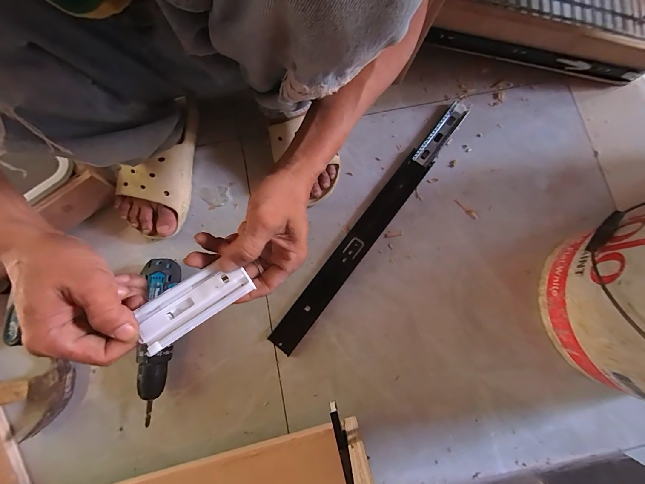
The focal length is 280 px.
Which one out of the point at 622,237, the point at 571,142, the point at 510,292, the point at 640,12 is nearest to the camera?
the point at 622,237

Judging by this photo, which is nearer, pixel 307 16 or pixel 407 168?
pixel 307 16

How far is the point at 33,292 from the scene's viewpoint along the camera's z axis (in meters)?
0.206

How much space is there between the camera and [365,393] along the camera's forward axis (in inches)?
16.98

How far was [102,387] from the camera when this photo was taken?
44.0 centimetres

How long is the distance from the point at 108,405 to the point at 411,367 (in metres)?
0.468

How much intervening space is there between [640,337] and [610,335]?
5.0cm

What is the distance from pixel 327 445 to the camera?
373 mm

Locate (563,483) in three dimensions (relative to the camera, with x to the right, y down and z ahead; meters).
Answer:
(0.321, 0.321, 0.379)

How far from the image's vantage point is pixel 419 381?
16.82 inches

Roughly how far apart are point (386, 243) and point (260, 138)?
0.300 m

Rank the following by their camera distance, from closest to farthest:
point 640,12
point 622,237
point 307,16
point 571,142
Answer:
point 307,16 → point 622,237 → point 571,142 → point 640,12

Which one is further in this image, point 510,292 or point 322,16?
point 510,292

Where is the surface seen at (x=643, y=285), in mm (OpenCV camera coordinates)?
(325, 44, 288)

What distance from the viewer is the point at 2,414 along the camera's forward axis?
16.82 inches

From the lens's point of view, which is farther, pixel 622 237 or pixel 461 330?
pixel 461 330

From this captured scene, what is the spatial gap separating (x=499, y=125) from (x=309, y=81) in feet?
1.601

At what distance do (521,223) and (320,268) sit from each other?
34.5 centimetres

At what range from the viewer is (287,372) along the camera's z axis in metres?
0.440

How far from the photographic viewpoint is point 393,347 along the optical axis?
0.440 meters

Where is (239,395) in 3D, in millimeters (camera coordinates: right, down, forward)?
(-127, 233, 433)

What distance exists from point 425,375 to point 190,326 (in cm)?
34.8

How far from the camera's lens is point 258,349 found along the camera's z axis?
1.460ft
